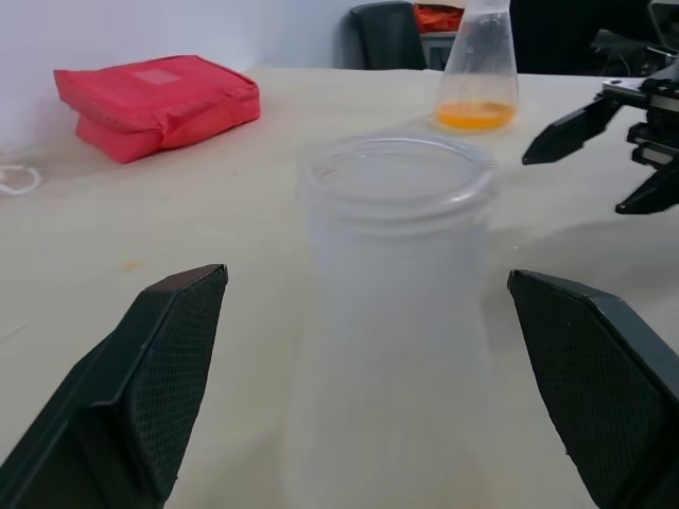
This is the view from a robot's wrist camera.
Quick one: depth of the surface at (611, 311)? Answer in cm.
7.0
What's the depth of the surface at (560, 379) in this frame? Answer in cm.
7.9
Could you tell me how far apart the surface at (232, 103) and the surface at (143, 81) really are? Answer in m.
0.145
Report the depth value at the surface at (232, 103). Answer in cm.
57.0
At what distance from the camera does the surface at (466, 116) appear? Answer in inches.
19.7
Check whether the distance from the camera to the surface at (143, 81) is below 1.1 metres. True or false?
True
